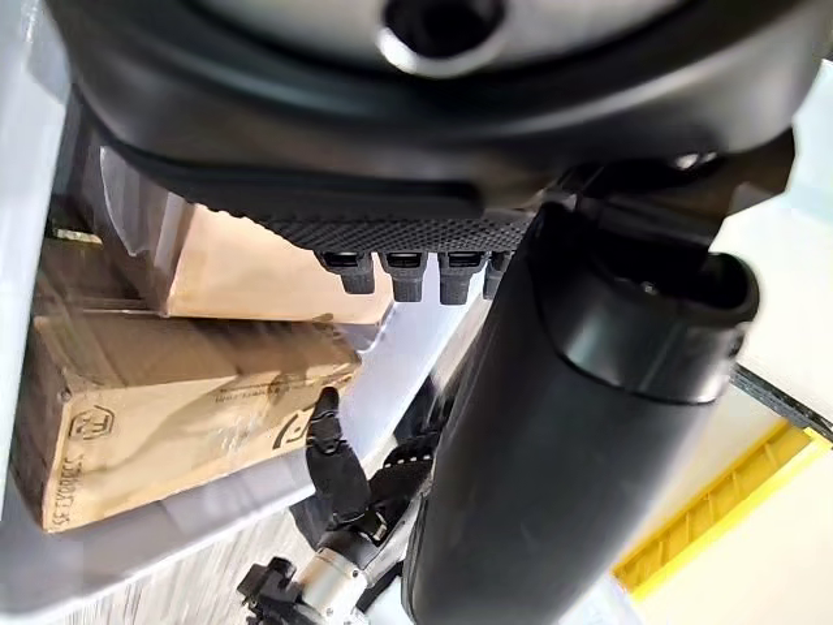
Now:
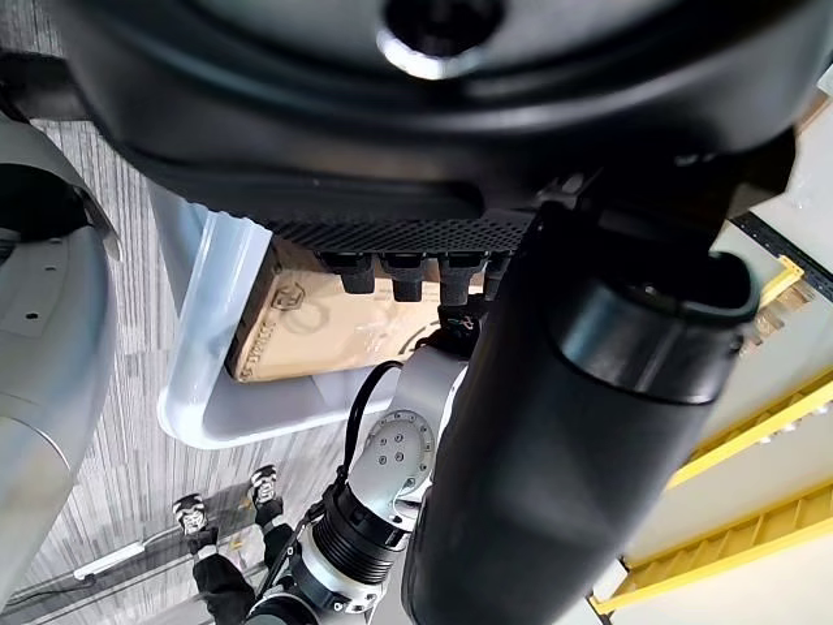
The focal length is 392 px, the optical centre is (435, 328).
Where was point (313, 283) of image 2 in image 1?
[125, 401]
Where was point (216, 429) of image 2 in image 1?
[19, 600]
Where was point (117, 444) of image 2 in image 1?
out of view
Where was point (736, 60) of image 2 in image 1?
on the gripper
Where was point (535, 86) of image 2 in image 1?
on the gripper
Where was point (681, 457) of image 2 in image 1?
on the gripper
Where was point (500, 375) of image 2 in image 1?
on the gripper
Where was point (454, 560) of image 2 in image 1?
on the gripper
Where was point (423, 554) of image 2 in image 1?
on the gripper
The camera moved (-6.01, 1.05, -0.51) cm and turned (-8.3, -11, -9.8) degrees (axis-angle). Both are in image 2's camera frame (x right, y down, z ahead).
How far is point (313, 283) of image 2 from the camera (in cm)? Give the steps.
Same point in image 1: (125, 401)
Lens distortion: small
With the camera's turn undone = (125, 401) rotated by (8.3, 11, 9.8) degrees = (232, 297)
Disparity in x = 232 - 313 = -81 px
Pixels from centre = 232 - 435 = -203 px
Depth = (focal length * move right - pixels from centre * move ahead) / disparity = (392 * (-6.01) - (-203) * (-0.51)) / (-81) = (-2355.92 - 103.53) / (-81) = -2459.45 / (-81) = 30.4 cm
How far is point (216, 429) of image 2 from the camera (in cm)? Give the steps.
Same point in image 1: (19, 600)
Lens distortion: too large to triangulate
Depth ~ 30.7 cm
